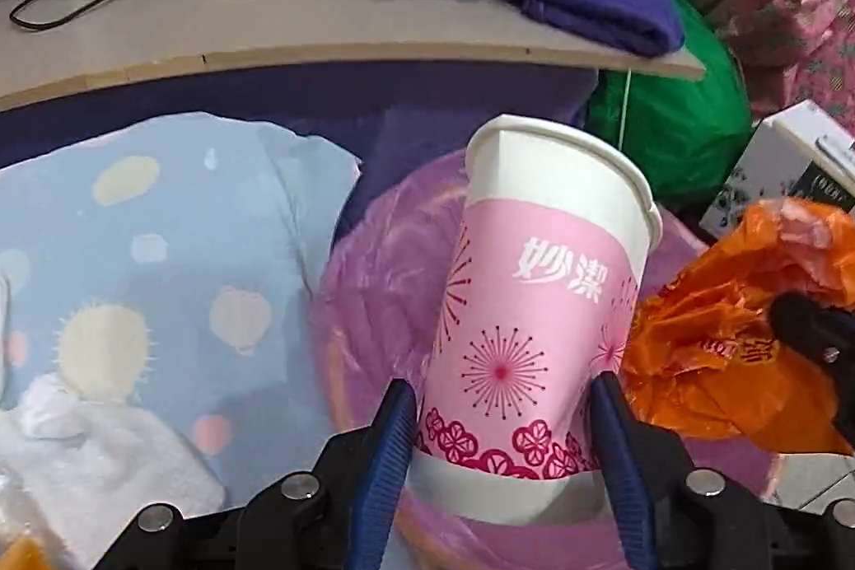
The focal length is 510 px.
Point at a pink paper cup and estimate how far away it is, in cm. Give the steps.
Location: (561, 217)
Opposite edges: (441, 308), (625, 341)
Size in pixels = sqrt((625 - 441)**2 + (341 - 308)**2) = 187 px
True size ~ 4.6 cm
Depth = focal length * true size / size in pixels = 510 * 4.6 / 187 = 12.5 cm
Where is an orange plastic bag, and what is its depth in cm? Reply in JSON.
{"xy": [707, 370], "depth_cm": 17.0}
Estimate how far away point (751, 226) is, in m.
0.16
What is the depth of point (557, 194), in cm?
11.8
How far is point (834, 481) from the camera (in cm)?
102.8
